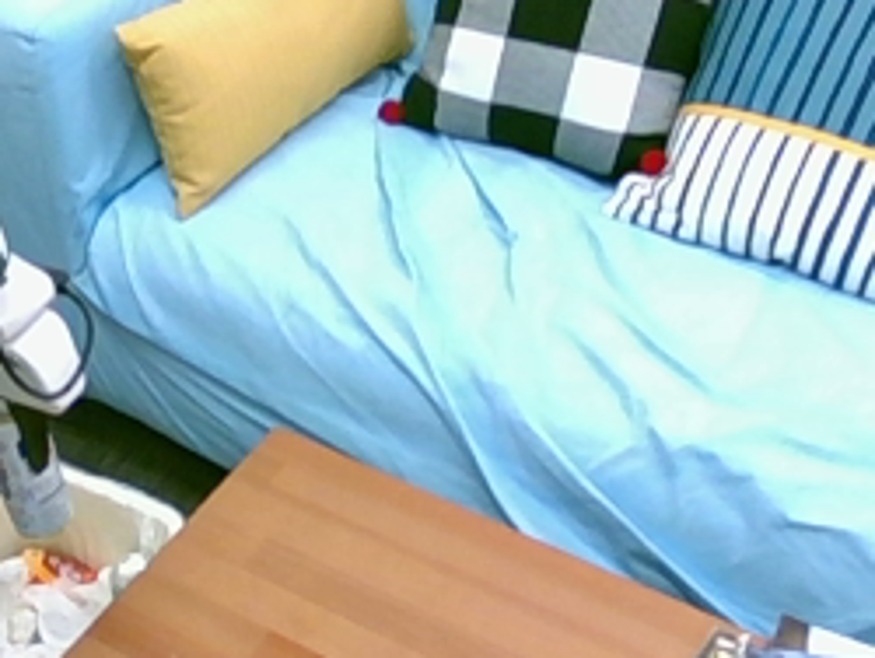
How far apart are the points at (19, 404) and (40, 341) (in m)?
0.091
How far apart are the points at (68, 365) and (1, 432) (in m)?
0.161
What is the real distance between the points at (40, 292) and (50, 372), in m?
0.062
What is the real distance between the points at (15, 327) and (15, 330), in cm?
0.3
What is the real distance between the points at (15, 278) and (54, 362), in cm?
6.9
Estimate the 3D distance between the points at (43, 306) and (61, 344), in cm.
3.3
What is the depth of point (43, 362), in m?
1.061
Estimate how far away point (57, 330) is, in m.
1.068
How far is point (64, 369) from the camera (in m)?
1.079
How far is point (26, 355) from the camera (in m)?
1.050
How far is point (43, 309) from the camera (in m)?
1.069
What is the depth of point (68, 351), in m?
1.079
